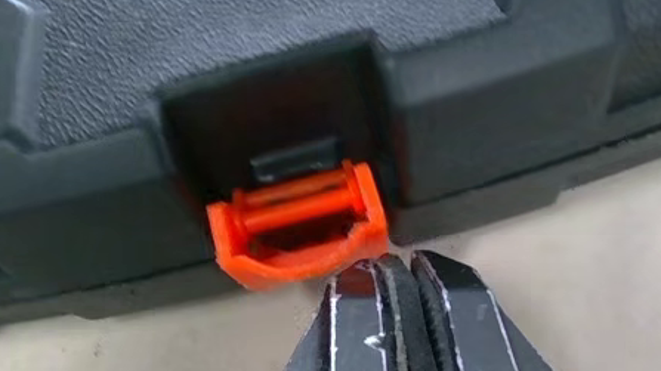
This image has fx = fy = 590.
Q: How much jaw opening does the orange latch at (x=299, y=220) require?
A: About 14 mm
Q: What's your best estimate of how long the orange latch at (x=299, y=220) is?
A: About 24 mm
